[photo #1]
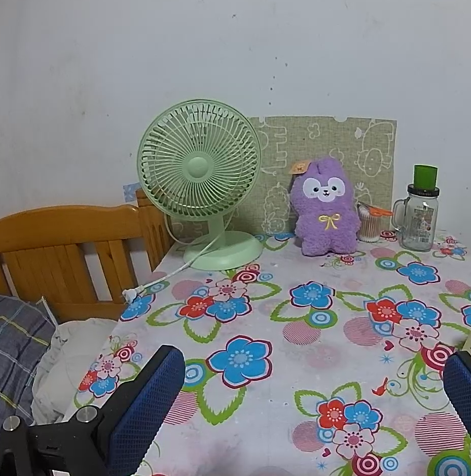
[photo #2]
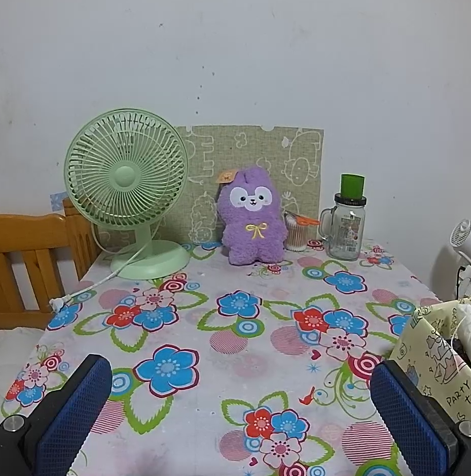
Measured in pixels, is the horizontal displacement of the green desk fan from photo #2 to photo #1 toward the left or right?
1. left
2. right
2
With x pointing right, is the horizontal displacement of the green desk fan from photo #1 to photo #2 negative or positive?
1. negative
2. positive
1
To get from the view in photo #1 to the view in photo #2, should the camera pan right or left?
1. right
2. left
1
